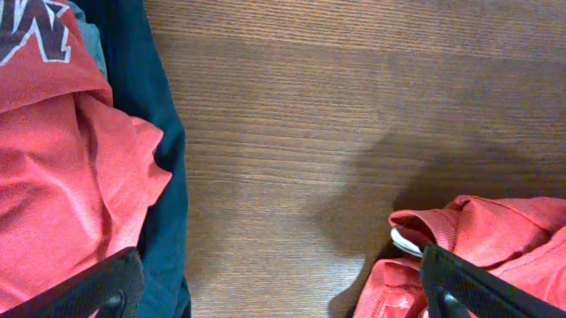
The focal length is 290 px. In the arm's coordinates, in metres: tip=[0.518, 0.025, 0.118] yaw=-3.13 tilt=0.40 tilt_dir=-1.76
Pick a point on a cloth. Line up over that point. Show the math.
Cloth: at (504, 234)
Spot straight below the gripper: (268, 192)
Error right in the picture ≈ 0.148 m
Error up in the picture ≈ -0.018 m
Picture right, in the arm's axes = (cos(yaw), sin(yaw)) = (cos(-3.13), sin(-3.13)) = (-1.000, -0.012)
Picture up, in the arm's axes = (-sin(yaw), cos(yaw)) = (0.012, -1.000)
Move = error right × picture right + error up × picture up = 0.148 × (-1.000, -0.012) + (-0.018) × (0.012, -1.000) = (-0.148, 0.016) m
Goal = tip + move = (0.518, 0.025) + (-0.148, 0.016) = (0.370, 0.041) m
Distance to move = √((-0.148)² + 0.016²) = 0.149 m
Lined up already (within 0.02 m)? 0.149 ≥ 0.02, so no
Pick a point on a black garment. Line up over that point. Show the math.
Black garment: at (136, 73)
Spot straight below the gripper: (268, 192)
Error right in the picture ≈ -0.080 m
Error up in the picture ≈ 0.078 m
Picture right, in the arm's axes = (cos(yaw), sin(yaw)) = (cos(-3.13), sin(-3.13)) = (-1.000, -0.012)
Picture up, in the arm's axes = (-sin(yaw), cos(yaw)) = (0.012, -1.000)
Move = error right × picture right + error up × picture up = -0.080 × (-1.000, -0.012) + 0.078 × (0.012, -1.000) = (0.081, -0.077) m
Goal = tip + move = (0.518, 0.025) + (0.081, -0.077) = (0.599, -0.052) m
Distance to move = √(0.081² + (-0.077)²) = 0.112 m
Lined up already (within 0.02 m)? 0.112 ≥ 0.02, so no
